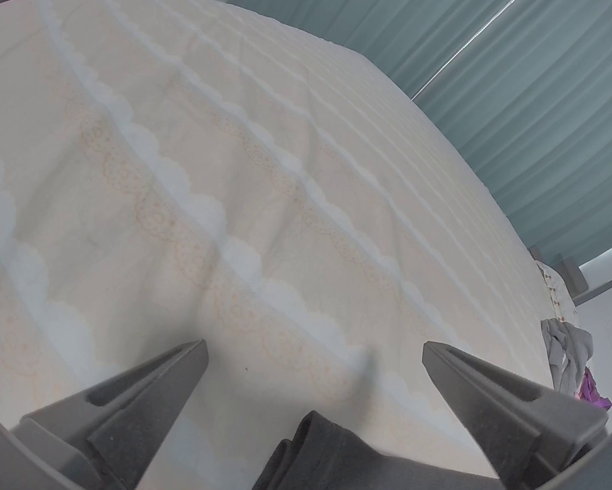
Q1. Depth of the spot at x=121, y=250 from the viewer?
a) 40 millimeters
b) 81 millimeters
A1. b)

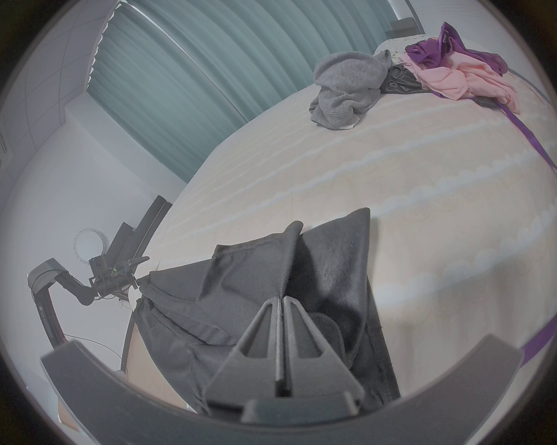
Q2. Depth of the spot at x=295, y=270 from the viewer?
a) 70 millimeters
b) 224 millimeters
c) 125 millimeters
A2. c)

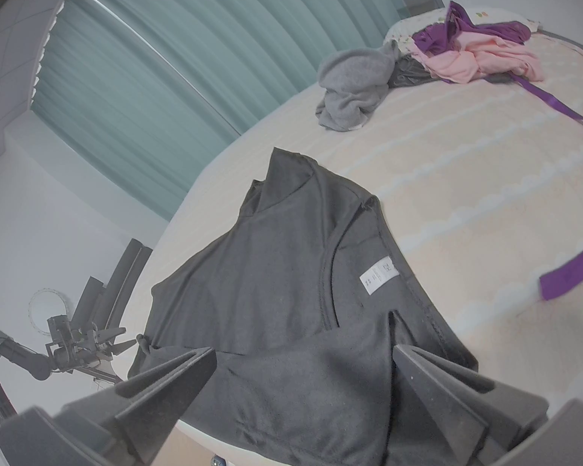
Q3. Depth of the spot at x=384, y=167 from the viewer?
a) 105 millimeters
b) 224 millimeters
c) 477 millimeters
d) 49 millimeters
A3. b)

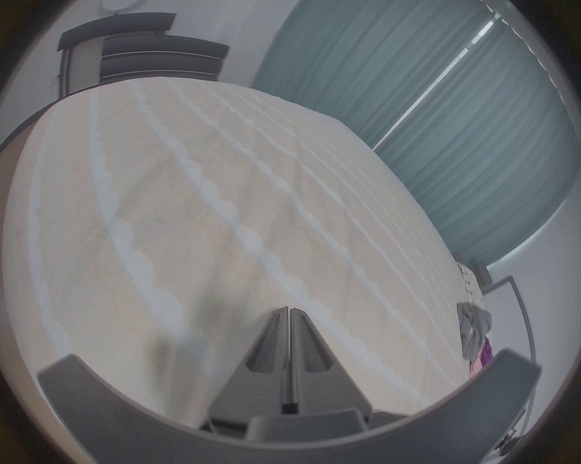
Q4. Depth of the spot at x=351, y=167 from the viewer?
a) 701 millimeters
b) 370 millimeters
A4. b)

